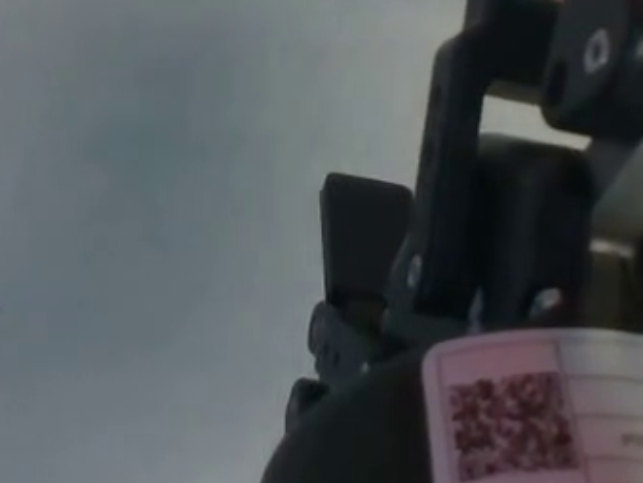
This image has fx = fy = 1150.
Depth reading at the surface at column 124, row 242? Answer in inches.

around 16.4 inches

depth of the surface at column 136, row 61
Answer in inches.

around 14.2 inches

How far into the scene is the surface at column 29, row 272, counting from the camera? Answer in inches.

around 16.7 inches

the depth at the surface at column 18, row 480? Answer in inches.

around 20.4 inches

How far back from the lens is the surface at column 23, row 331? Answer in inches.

around 17.6 inches

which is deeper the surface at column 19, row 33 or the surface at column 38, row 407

the surface at column 38, row 407

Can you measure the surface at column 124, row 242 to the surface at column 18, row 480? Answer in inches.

around 6.3 inches

